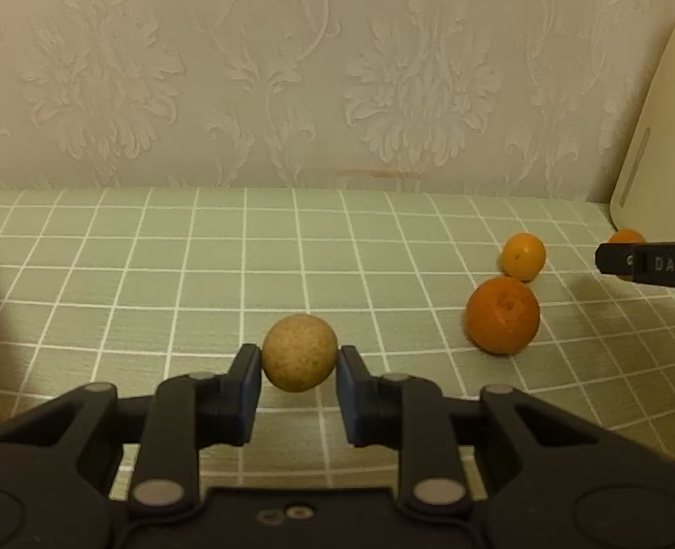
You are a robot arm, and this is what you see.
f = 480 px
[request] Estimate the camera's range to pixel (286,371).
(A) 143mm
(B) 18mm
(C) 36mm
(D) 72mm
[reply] A
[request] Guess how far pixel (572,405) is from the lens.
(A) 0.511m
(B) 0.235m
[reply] B
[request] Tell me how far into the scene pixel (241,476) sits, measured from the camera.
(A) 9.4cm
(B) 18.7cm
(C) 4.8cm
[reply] B
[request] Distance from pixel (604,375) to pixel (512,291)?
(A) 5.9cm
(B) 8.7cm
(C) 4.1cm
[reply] B
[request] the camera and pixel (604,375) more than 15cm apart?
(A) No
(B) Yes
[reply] B
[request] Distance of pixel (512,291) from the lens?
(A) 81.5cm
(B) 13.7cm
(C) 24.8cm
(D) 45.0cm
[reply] C
